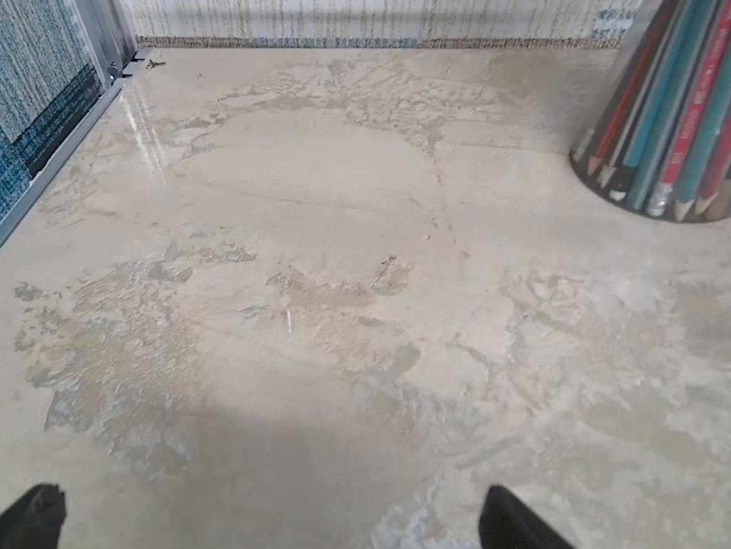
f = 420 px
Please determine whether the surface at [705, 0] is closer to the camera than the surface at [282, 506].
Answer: Nope.
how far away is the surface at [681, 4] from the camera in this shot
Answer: About 21.2 centimeters.
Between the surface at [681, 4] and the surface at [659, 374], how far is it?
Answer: About 14.9 centimeters.
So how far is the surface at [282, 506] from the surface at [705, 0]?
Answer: About 25.7 centimeters.
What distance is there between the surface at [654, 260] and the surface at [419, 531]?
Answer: About 17.6 centimeters.
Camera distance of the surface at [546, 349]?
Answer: About 21.0 centimeters.
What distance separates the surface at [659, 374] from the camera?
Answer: About 20.7 centimeters.
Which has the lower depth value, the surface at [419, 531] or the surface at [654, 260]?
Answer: The surface at [419, 531].
